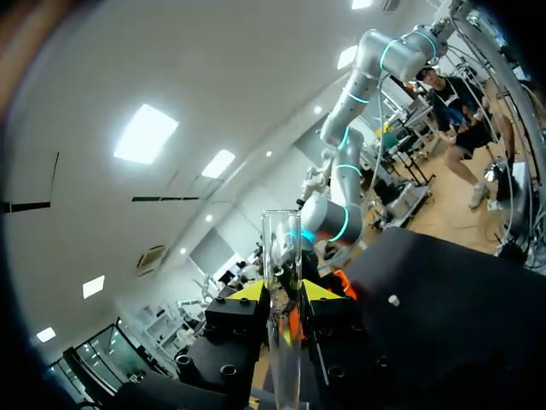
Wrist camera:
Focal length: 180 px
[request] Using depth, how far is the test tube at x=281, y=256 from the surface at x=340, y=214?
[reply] Around 37.9 cm, point to point.
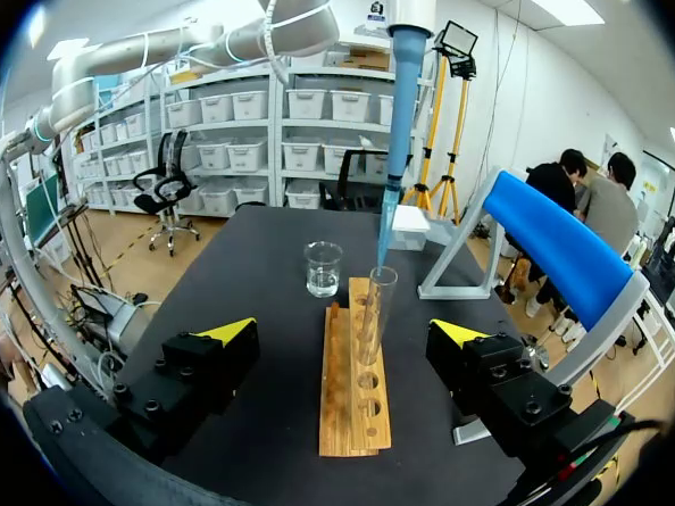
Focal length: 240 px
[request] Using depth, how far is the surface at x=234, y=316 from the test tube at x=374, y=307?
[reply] Around 28.9 cm, point to point.
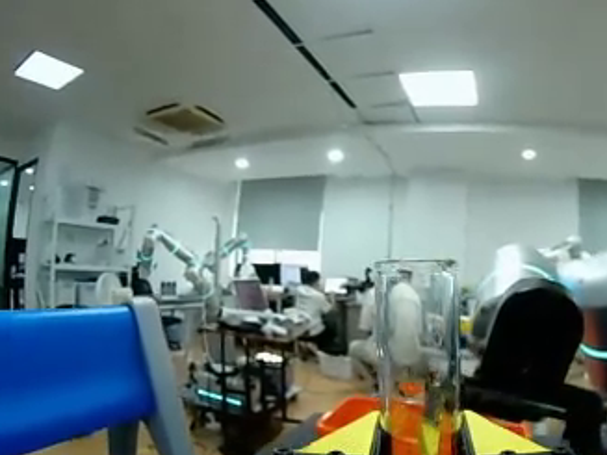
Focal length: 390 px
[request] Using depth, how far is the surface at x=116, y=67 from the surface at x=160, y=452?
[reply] Around 348.7 cm, point to point.
